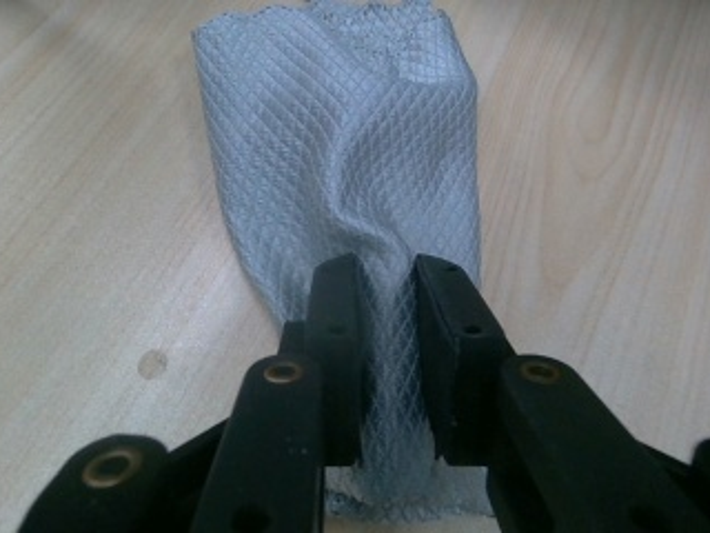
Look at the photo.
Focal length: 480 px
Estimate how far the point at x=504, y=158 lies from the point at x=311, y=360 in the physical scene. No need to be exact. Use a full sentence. As the crow flies, the point at x=311, y=360 to the point at x=504, y=158 is 4 inches.
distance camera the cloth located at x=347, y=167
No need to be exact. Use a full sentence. The camera sees the cloth located at x=347, y=167 at a depth of 4 inches.
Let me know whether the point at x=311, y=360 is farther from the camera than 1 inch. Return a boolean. true
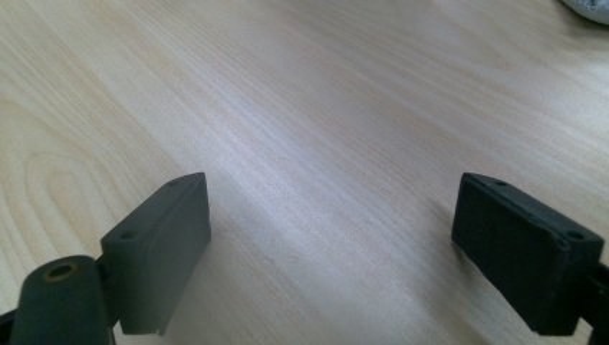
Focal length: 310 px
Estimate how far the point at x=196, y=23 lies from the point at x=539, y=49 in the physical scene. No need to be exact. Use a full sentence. As the crow flies, the point at x=539, y=49 to the point at x=196, y=23 is 6 inches.
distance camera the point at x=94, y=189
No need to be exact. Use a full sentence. The camera sees the point at x=94, y=189 at a depth of 4 inches.
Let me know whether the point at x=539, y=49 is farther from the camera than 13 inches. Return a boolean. false
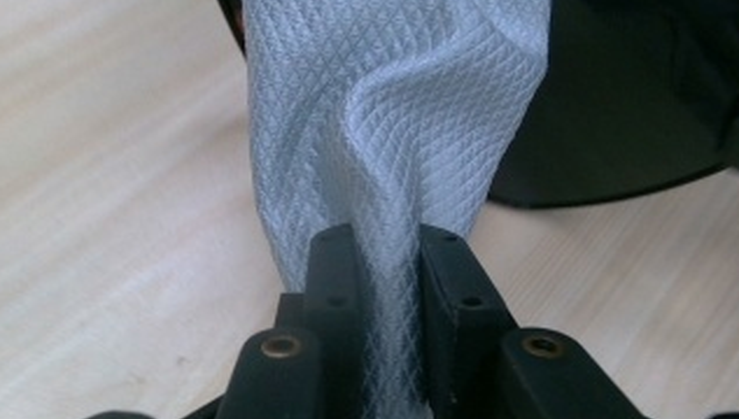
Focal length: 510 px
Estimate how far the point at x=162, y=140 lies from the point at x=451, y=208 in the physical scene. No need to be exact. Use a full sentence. As the crow flies, the point at x=451, y=208 to the point at x=162, y=140 is 5 inches.
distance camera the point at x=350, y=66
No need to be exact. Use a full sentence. The camera sees the point at x=350, y=66 at a depth of 4 inches.
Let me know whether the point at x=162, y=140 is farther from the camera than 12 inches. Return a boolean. false
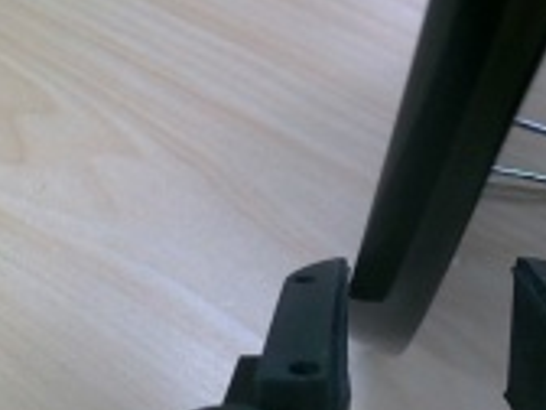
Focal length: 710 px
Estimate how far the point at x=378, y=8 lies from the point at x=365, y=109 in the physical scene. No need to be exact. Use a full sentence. As the crow flies, the point at x=365, y=109 to the point at x=378, y=8 is 2 inches.
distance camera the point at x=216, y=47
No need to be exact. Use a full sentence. The camera sees the point at x=216, y=47 at a depth of 10 inches.
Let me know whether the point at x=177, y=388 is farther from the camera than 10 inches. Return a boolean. false
